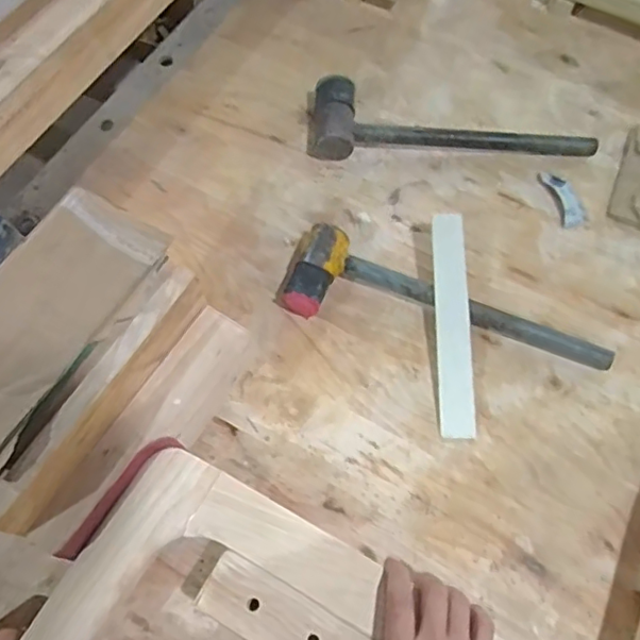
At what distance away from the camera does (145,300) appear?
0.51 metres

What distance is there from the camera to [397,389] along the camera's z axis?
24.01 inches

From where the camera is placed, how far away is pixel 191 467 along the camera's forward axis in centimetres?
52.6

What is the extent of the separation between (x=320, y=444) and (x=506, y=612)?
0.705 feet

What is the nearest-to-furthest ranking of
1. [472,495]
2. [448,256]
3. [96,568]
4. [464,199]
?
1. [96,568]
2. [472,495]
3. [448,256]
4. [464,199]

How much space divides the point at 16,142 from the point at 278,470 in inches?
16.02

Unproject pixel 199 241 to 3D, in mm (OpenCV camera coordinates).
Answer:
(-135, -88, 690)

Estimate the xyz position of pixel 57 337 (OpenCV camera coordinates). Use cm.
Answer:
(-20.7, 1.4, 48.7)

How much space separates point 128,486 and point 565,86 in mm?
685

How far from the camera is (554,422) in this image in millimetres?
598

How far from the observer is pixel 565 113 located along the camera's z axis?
0.75 meters

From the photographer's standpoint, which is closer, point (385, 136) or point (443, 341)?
point (443, 341)

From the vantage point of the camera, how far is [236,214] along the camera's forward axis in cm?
70.4

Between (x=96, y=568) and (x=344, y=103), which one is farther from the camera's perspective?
(x=344, y=103)

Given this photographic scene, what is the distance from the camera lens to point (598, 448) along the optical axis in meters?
0.58

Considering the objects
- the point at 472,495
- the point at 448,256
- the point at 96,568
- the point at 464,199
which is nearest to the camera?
the point at 96,568

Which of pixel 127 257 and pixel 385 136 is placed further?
pixel 385 136

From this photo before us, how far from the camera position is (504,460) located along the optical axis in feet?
1.92

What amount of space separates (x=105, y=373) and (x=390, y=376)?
0.894 feet

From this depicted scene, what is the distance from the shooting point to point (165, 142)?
2.459 ft

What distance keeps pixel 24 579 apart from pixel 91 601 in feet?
0.31

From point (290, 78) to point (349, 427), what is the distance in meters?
0.46

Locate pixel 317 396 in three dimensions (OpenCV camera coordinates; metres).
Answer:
(-0.003, 0.075, 0.611)
